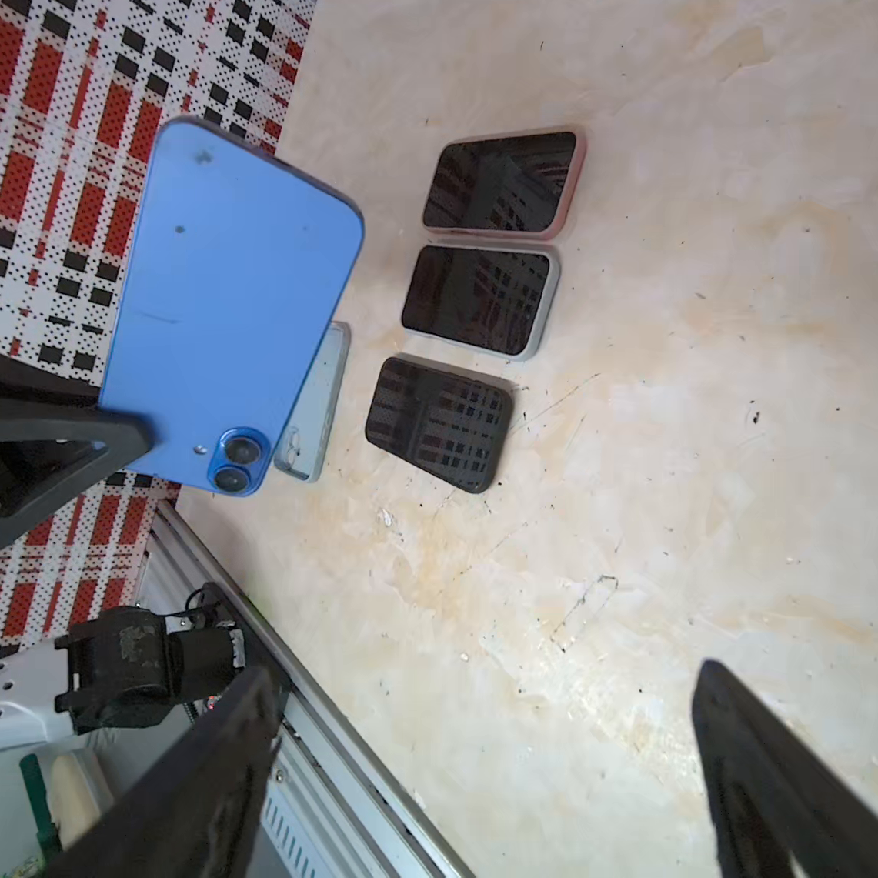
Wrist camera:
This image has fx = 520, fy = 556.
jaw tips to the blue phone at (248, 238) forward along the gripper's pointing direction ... 0.131 metres
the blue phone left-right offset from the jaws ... Left: 0.080 metres
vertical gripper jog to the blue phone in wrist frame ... Up: 0.054 metres
